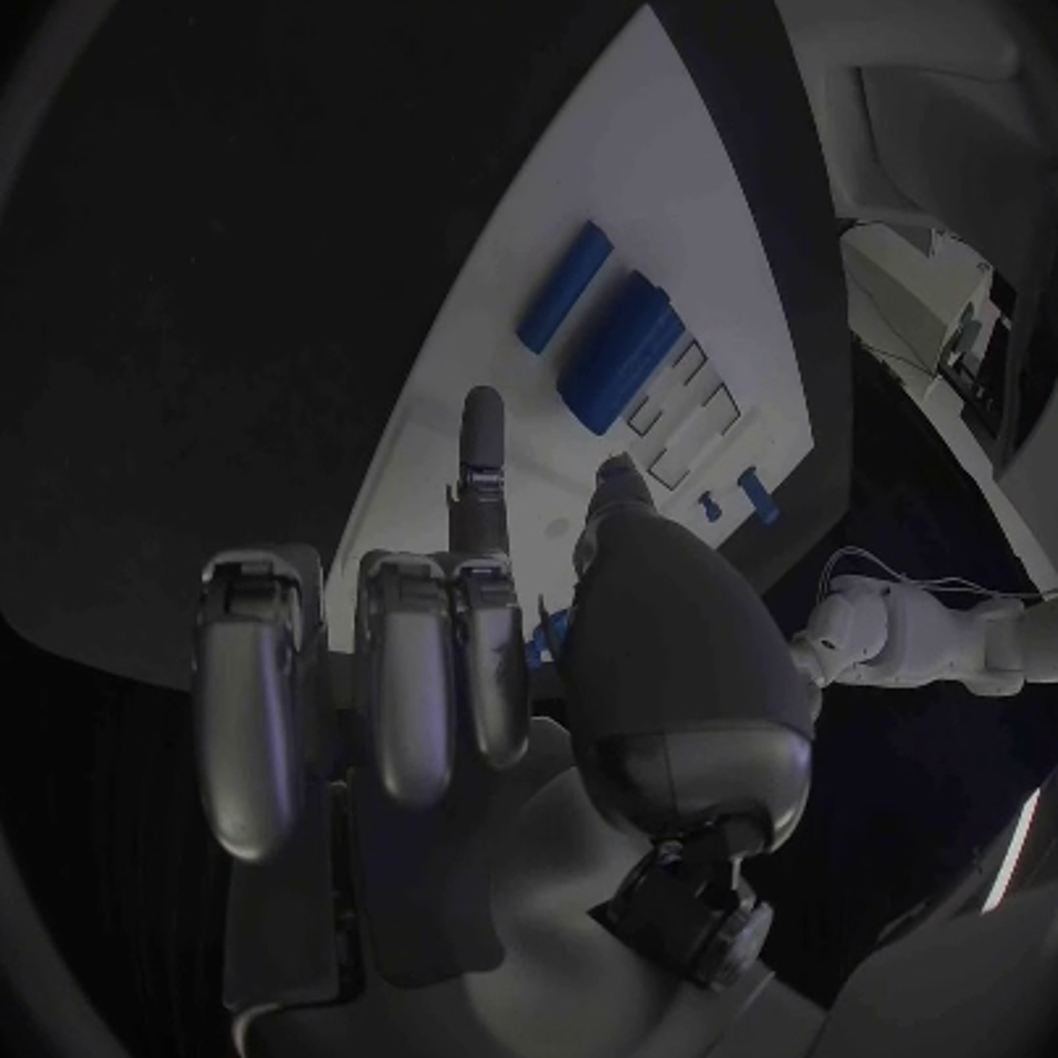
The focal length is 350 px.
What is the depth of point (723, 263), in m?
0.155
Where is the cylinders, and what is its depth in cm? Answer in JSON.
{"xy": [607, 332], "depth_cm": 14.7}
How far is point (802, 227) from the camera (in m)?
0.152
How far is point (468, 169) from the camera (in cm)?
10.4
